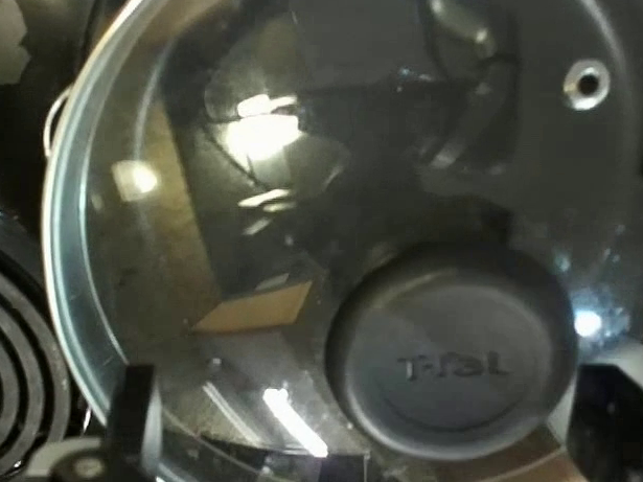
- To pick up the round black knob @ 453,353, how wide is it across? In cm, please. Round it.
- 5 cm.
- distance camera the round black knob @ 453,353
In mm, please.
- 164 mm.
